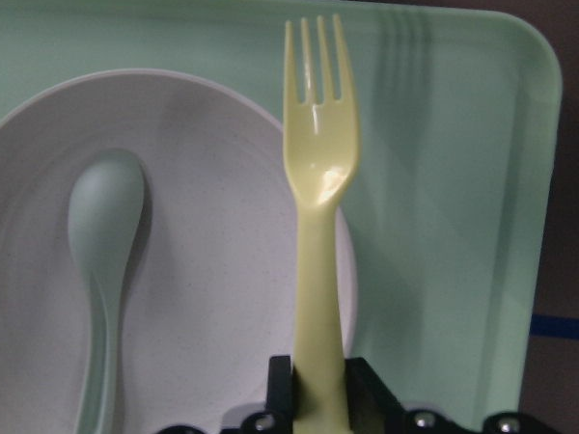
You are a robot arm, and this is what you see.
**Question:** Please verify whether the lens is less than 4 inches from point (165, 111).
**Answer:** no

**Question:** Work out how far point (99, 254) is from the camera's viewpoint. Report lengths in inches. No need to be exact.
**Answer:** around 8 inches

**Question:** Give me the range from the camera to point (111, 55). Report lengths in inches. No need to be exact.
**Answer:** around 9 inches

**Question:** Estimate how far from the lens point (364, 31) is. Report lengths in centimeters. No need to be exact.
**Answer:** around 22 centimeters

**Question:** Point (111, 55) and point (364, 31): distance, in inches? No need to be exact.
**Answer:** around 5 inches

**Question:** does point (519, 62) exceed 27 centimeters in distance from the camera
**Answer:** no

